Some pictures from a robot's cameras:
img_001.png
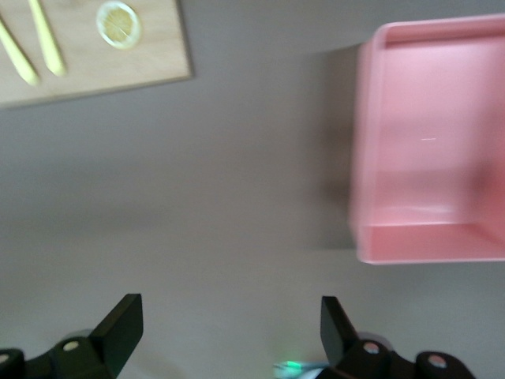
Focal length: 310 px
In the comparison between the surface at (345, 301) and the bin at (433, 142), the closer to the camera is the bin at (433, 142).
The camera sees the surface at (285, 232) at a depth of 55.3cm.
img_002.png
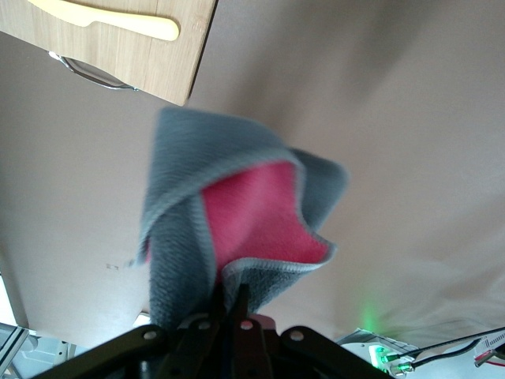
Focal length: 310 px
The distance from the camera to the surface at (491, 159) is 40.9cm.
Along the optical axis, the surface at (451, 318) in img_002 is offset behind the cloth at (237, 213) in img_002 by 50.7cm.
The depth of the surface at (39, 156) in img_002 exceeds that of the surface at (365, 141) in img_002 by 8.9cm.
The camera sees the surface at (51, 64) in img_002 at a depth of 39.0cm.
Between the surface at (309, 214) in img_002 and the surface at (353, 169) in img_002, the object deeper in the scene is the surface at (353, 169) in img_002.
